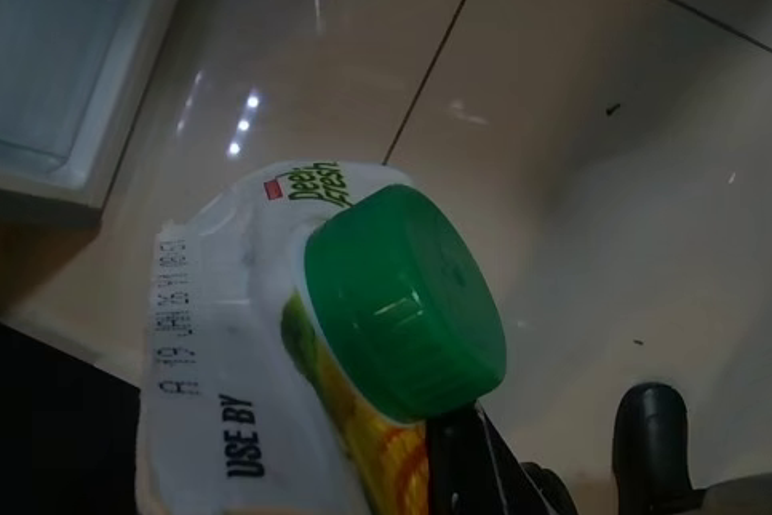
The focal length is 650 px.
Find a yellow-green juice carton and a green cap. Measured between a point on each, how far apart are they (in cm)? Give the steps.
Yellow-green juice carton: at (226, 408), depth ~ 6.4 cm
Green cap: at (403, 303), depth ~ 6.8 cm
Offset in the image plane ~ 2.1 cm
Depth offset = 6.8 - 6.4 = 0.4 cm
Distance = sqrt(offset in the image plane**2 + depth offset**2) = sqrt(2.1**2 + 0.4**2) = 2.1 cm
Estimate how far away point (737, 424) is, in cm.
67.9
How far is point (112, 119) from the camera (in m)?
0.59
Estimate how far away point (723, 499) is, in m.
0.51
